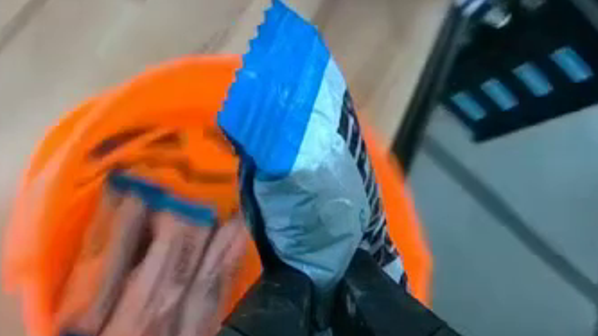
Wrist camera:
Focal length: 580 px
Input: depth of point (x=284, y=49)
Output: 9.4 centimeters
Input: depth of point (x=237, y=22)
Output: 35.6 centimeters
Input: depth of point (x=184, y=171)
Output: 27.5 centimeters
